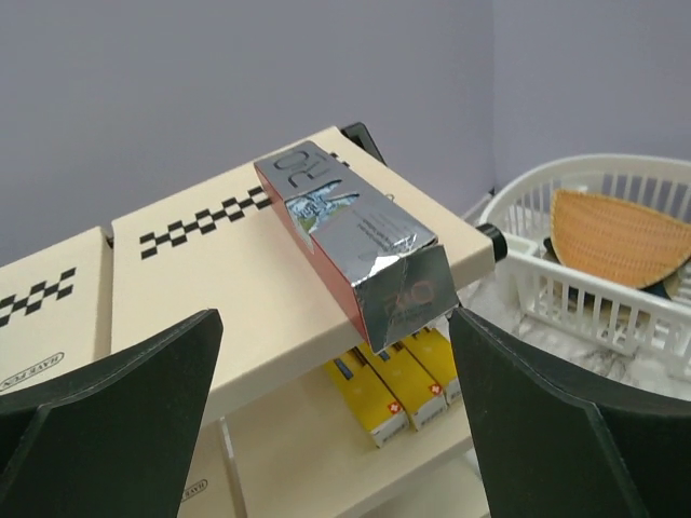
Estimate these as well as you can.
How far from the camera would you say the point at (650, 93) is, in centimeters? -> About 69 cm from the camera.
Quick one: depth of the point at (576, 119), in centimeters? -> Somewhere near 80 cm.
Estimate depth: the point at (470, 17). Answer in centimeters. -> Close to 76 cm.
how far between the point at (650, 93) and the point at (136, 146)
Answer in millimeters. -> Approximately 784 mm.
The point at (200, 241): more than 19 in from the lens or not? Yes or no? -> No
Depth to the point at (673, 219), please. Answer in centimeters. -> I'd say 69 cm.
